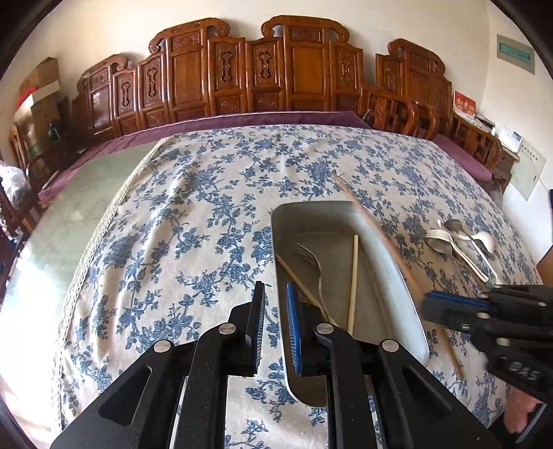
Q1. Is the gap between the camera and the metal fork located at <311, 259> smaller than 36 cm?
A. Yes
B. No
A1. A

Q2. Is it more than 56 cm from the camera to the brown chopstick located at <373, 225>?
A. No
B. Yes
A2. A

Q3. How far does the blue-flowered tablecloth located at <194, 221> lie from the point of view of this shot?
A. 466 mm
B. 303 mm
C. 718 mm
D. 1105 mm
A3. B

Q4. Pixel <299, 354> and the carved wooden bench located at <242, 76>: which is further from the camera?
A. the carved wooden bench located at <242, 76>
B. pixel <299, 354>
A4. A

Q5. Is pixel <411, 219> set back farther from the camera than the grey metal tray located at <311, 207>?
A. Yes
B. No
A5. A

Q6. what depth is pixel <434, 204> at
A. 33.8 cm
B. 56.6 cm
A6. A

